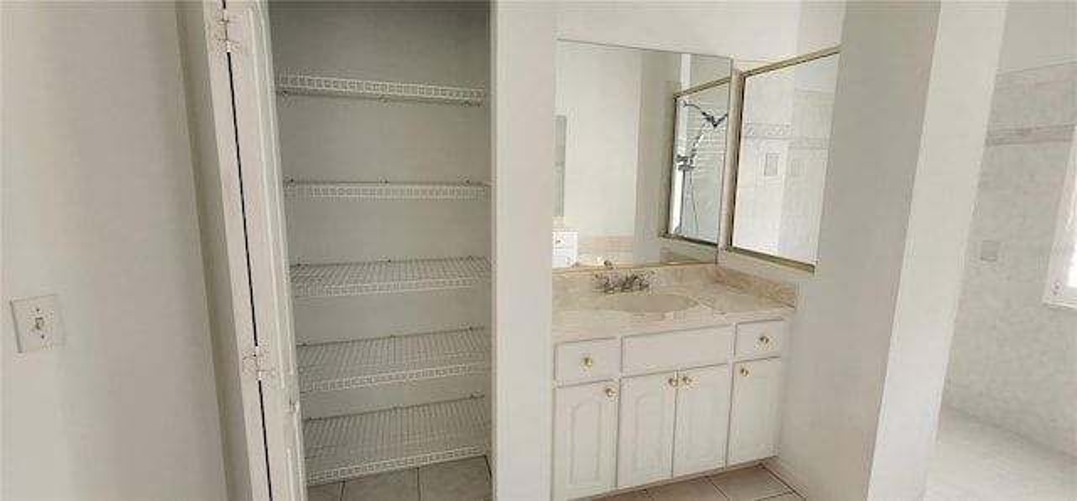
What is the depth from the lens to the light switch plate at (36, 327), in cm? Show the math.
Edge pixels: (34, 296), (42, 349)
True size across the view ≈ 12.2 cm
Size in the image = √((42 − 34)² + (349 − 296)²) = 54 px
Focal length ≈ 460 px
Depth = focal length × true size / size in the image = 460 × 12.2 / 54 = 103.9 cm
